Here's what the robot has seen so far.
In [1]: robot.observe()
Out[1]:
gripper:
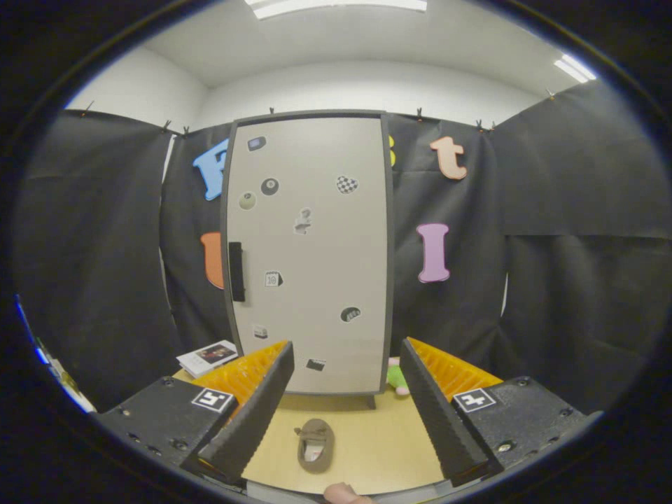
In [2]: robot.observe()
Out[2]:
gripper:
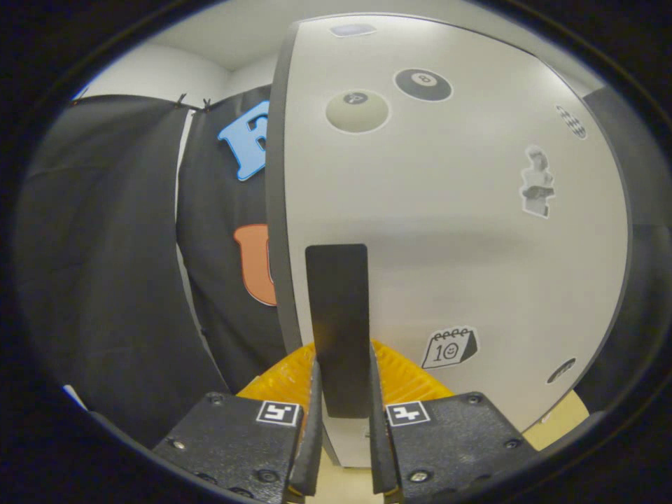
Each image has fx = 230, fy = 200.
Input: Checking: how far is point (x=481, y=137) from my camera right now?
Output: It's roughly 123 mm from the lens.
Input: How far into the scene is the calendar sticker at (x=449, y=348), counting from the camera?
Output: Around 144 mm.
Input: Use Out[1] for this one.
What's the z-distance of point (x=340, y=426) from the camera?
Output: Close to 464 mm.
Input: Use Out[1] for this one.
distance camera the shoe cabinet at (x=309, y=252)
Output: I'd estimate 482 mm.
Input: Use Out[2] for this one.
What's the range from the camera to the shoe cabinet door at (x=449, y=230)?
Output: Approximately 137 mm.
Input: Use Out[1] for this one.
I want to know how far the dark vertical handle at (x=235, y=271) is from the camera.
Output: Roughly 475 mm from the viewpoint.
